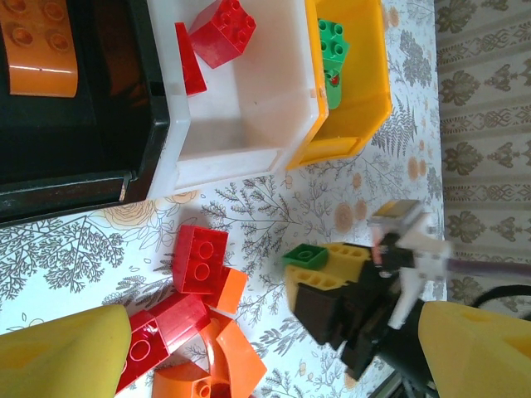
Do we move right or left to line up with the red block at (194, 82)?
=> left
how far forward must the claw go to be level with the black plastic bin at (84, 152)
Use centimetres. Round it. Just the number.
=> 12
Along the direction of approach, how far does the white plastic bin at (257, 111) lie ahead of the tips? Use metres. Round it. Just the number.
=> 0.21
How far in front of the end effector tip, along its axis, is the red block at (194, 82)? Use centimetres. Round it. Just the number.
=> 17
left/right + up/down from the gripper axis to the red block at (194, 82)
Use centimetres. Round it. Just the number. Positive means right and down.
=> (-5, -5)
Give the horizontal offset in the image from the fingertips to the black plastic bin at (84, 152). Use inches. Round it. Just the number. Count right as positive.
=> -5
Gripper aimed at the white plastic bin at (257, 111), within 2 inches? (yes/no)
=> yes
